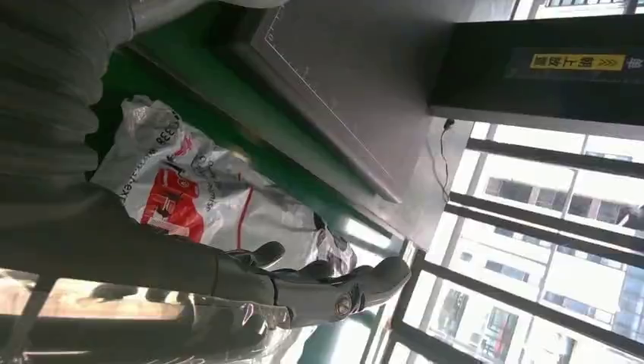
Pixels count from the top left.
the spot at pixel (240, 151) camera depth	29.3 cm
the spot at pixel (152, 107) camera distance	20.4 cm
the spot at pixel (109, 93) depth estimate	19.6 cm
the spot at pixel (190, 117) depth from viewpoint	24.4 cm
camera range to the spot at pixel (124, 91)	20.3 cm
